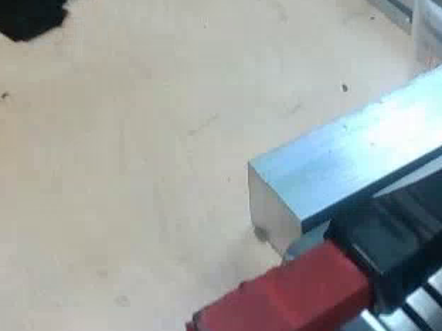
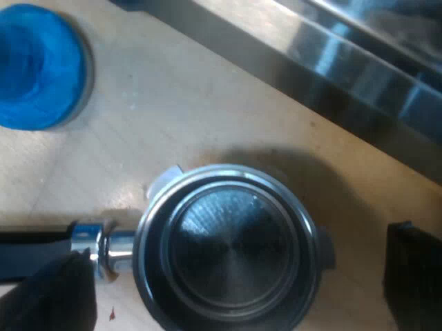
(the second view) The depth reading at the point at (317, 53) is 11cm.
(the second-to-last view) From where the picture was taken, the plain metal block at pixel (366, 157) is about 45cm away.
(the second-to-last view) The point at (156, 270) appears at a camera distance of 48cm.
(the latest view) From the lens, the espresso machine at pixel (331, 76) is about 11cm away.
